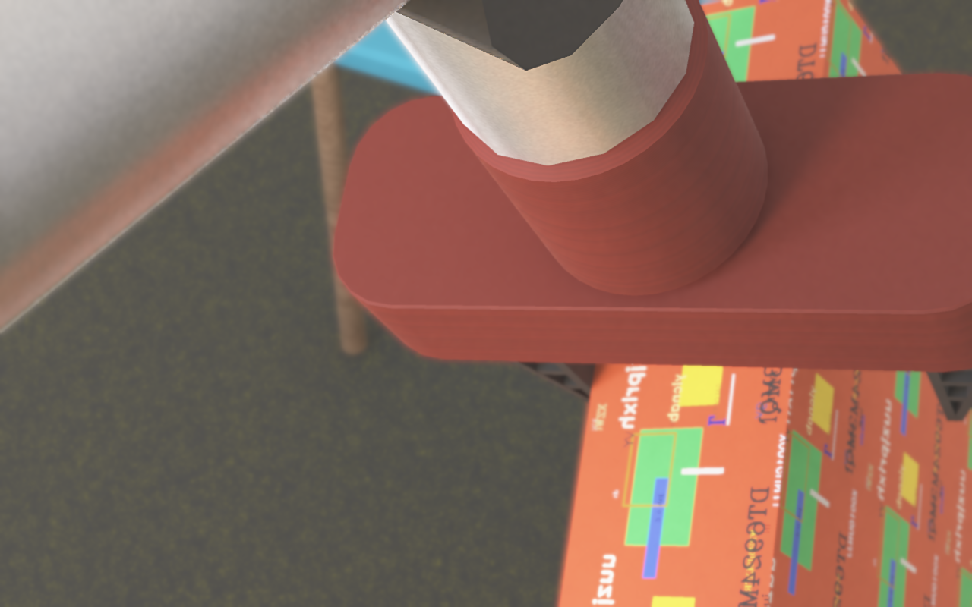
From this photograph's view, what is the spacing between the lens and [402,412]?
1.75 metres

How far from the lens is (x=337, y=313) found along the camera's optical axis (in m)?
1.85

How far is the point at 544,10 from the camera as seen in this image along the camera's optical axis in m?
0.22

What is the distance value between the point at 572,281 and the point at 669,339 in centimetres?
2.4

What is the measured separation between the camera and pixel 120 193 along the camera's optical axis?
0.508 ft

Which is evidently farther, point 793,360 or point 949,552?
point 949,552

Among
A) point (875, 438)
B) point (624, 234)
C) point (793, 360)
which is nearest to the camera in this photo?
point (624, 234)

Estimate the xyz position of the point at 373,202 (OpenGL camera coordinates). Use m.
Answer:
(-0.025, 0.022, -0.360)

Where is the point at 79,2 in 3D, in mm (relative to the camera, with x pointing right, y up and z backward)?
(-37, 27, -146)

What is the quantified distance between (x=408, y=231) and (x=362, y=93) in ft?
5.78

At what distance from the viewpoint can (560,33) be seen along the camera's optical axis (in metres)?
0.23

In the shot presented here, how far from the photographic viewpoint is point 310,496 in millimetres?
1685

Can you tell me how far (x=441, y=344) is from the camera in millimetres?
364

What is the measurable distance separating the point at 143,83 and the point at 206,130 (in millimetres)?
14

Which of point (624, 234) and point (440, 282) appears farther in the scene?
point (440, 282)

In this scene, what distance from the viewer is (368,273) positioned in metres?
0.35

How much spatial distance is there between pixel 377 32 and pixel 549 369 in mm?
1073

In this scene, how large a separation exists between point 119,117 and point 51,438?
5.413ft

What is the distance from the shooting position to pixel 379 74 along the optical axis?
1.46m

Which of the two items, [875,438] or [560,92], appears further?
[875,438]

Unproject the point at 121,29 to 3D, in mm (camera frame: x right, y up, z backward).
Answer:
(-34, 25, -149)

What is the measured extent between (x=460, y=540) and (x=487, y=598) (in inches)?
2.85

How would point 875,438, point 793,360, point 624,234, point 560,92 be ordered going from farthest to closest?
point 875,438 → point 793,360 → point 624,234 → point 560,92
